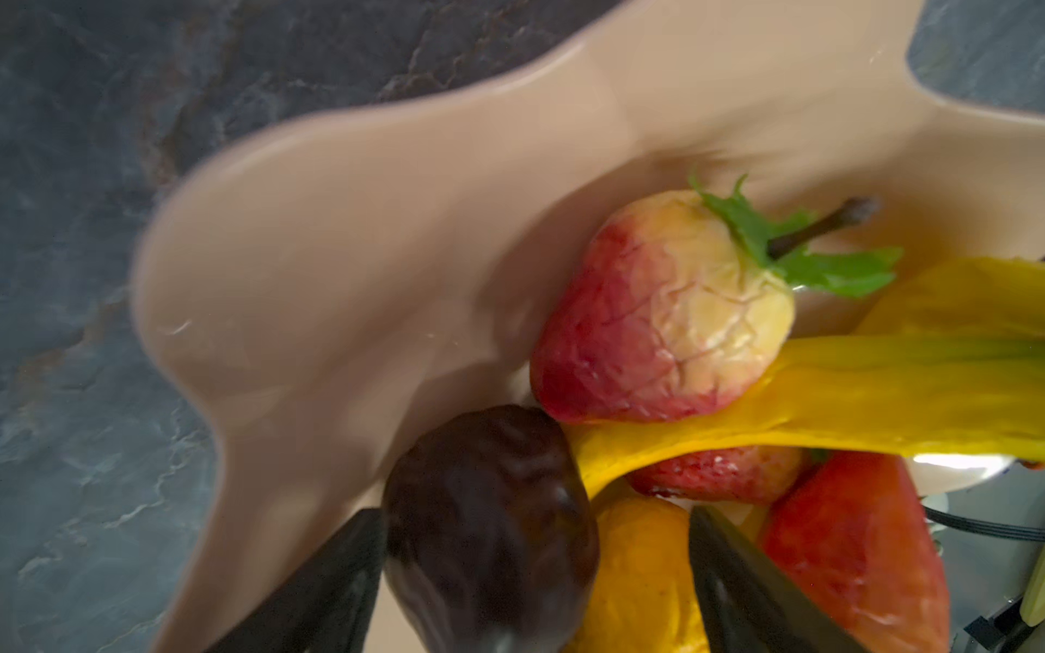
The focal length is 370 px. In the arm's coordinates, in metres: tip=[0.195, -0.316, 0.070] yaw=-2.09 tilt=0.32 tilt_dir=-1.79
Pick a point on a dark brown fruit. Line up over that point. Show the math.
Dark brown fruit: at (492, 524)
Spot straight below the gripper: (525, 529)
Gap right in the image ≈ -0.009 m
Gap up in the image ≈ 0.010 m
Image right, in the arm's axes = (cos(yaw), sin(yaw)) = (cos(-2.09), sin(-2.09)) = (-0.496, -0.868)
Image up, in the arm's axes = (-sin(yaw), cos(yaw)) = (0.868, -0.496)
Move = gap right × image right + gap up × image up = -0.009 × (-0.496, -0.868) + 0.010 × (0.868, -0.496) = (0.013, 0.003) m
New position = tip + move = (0.195, -0.316) + (0.013, 0.003) = (0.208, -0.313) m
Distance to move = √(0.013² + 0.003²) = 0.013 m
Lined up already (within 0.02 m)? 0.013 < 0.02, so yes
